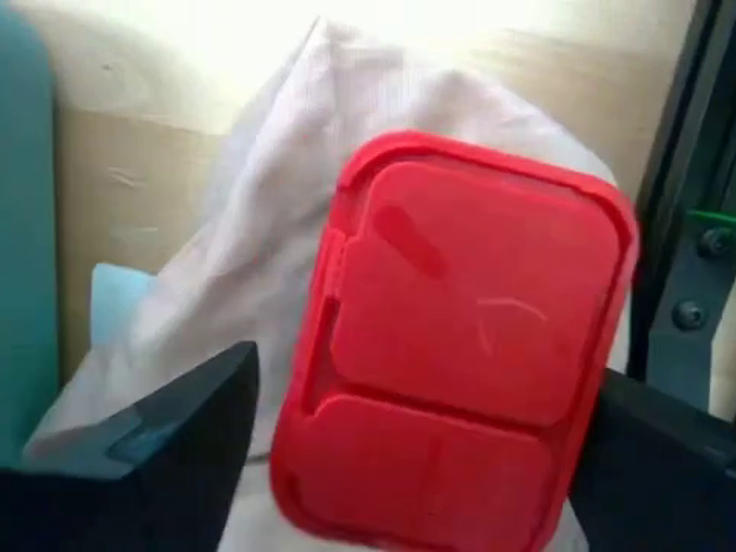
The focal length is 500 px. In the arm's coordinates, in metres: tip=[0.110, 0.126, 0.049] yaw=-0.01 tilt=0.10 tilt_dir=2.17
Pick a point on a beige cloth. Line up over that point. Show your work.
Beige cloth: pixel (279, 170)
Spot straight below the gripper: (403, 363)
Offset right in the picture ~ -0.036 m
Offset up in the picture ~ 0.038 m
Picture right, in the arm's axes = (cos(yaw), sin(yaw)) = (cos(-0.01), sin(-0.01)) = (1.000, -0.010)
Picture up, in the arm's axes = (-sin(yaw), cos(yaw)) = (0.010, 1.000)
Move = offset right * picture right + offset up * picture up = -0.036 * (1.000, -0.010) + 0.038 * (0.010, 1.000) = (-0.036, 0.038) m
Target = tip + move = (0.110, 0.126) + (-0.036, 0.038) = (0.074, 0.164) m
Length of the move = sqrt((-0.036)**2 + 0.038**2) = 0.052 m
Lined up to begin with (within 0.02 m)? 0.052 >= 0.02, so no
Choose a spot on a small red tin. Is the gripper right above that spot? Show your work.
Small red tin: pixel (462, 338)
Spot straight below the gripper: (403, 363)
Offset right in the picture ~ 0.008 m
Offset up in the picture ~ 0.017 m
Picture right, in the arm's axes = (cos(yaw), sin(yaw)) = (cos(-0.01), sin(-0.01)) = (1.000, -0.010)
Picture up, in the arm's axes = (-sin(yaw), cos(yaw)) = (0.010, 1.000)
Move = offset right * picture right + offset up * picture up = 0.008 * (1.000, -0.010) + 0.017 * (0.010, 1.000) = (0.008, 0.017) m
Target = tip + move = (0.110, 0.126) + (0.008, 0.017) = (0.118, 0.143) m
Length of the move = sqrt(0.008**2 + 0.017**2) = 0.019 m
Lined up (within 0.02 m)? 0.019 < 0.02, so yes
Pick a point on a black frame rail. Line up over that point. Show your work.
Black frame rail: pixel (722, 184)
Spot straight below the gripper: (403, 363)
Offset right in the picture ~ 0.090 m
Offset up in the picture ~ 0.036 m
Picture right, in the arm's axes = (cos(yaw), sin(yaw)) = (cos(-0.01), sin(-0.01)) = (1.000, -0.010)
Picture up, in the arm's axes = (-sin(yaw), cos(yaw)) = (0.010, 1.000)
Move = offset right * picture right + offset up * picture up = 0.090 * (1.000, -0.010) + 0.036 * (0.010, 1.000) = (0.090, 0.035) m
Target = tip + move = (0.110, 0.126) + (0.090, 0.035) = (0.200, 0.161) m
Length of the move = sqrt(0.090**2 + 0.035**2) = 0.097 m
Lined up to begin with (within 0.02 m)? 0.097 >= 0.02, so no
